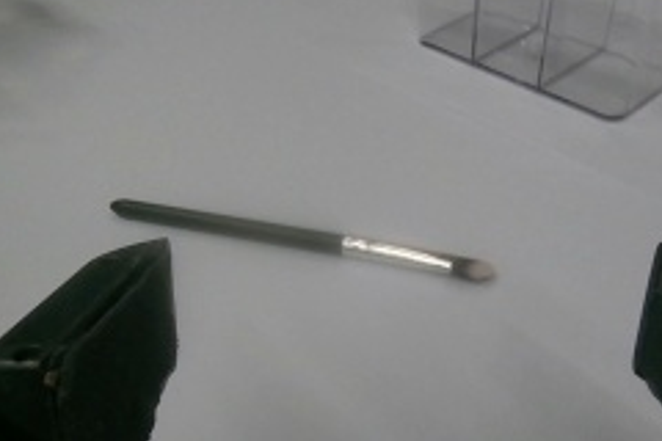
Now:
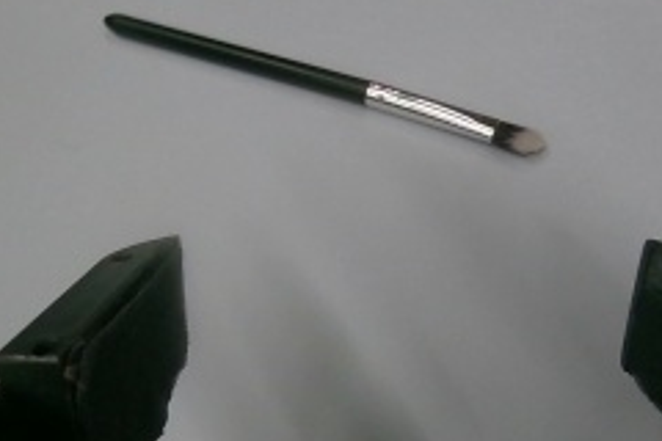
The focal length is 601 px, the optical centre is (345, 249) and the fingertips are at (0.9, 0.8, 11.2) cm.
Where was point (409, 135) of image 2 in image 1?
[380, 276]
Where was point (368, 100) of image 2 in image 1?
[344, 251]
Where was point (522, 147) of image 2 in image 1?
[477, 274]
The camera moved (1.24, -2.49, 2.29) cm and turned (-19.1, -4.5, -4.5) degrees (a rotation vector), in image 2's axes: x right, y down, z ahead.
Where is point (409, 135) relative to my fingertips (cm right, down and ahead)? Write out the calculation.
Same point in image 1: (380, 276)
Lens distortion: small
Without the rotation = (380, 276) rotated by (19.1, 4.5, 4.5) degrees = (436, 75)
Shift in y = 75 − 135 = -60 px
Pixels from centre = 75 − 249 = -174 px
Depth = (focal length × move down − pixels from centre × move ahead) ÷ shift = (601 × (-2.49) − (-174) × 2.29) ÷ (-60) = (-1496.49 − (-398.46)) ÷ (-60) = -1098.03 ÷ (-60) = 18.3 cm
Right of the camera = (x − centre x) × depth ÷ focal length = (409 − 345) × 18.3 ÷ 601 = 1.9 cm
Down from the camera = (y − centre y) × depth ÷ focal length = (135 − 249) × 18.3 ÷ 601 = -3.5 cm
From the fingertips = (right, down, depth) − fingertips = (1.9, -3.5, 18.3) − (0.9, 0.8, 11.2) = (1.0, -4.3, 7.1) cm
Between the fingers? no
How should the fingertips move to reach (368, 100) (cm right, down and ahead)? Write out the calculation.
Same point in image 1: (344, 251)
Lens distortion: small
Without the rotation = (344, 251) rotated by (19.1, 4.5, 4.5) degrees = (401, 45)
Shift in y = 45 − 100 = -55 px
Pixels from centre = 45 − 249 = -204 px
Depth = (focal length × move down − pixels from centre × move ahead) ÷ shift = (601 × (-2.49) − (-204) × 2.29) ÷ (-55) = (-1496.49 − (-467.16)) ÷ (-55) = -1029.33 ÷ (-55) = 18.7 cm
Right of the camera = (x − centre x) × depth ÷ focal length = (368 − 345) × 18.7 ÷ 601 = 0.7 cm
Down from the camera = (y − centre y) × depth ÷ focal length = (100 − 249) × 18.7 ÷ 601 = -4.6 cm
From the fingertips = (right, down, depth) − fingertips = (0.7, -4.6, 18.7) − (0.9, 0.8, 11.2) = (-0.2, -5.4, 7.5) cm
Between the fingers? no
